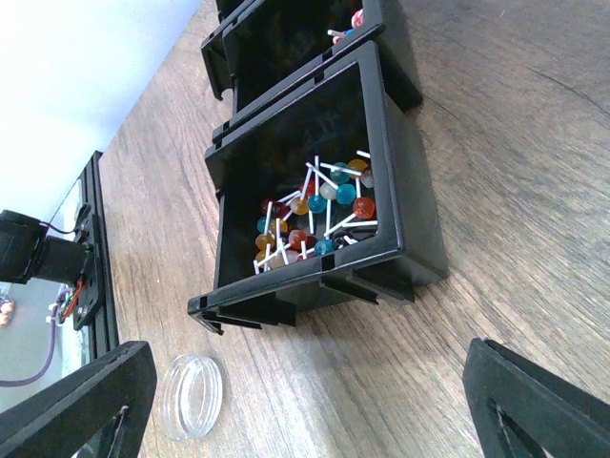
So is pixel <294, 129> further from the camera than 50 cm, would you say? No.
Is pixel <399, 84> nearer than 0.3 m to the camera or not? Yes.
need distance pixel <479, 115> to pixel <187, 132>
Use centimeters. 38.1 cm.
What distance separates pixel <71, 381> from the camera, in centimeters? 7.0 cm.
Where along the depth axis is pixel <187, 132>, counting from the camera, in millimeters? 495 mm.
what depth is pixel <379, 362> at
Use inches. 8.5 in.
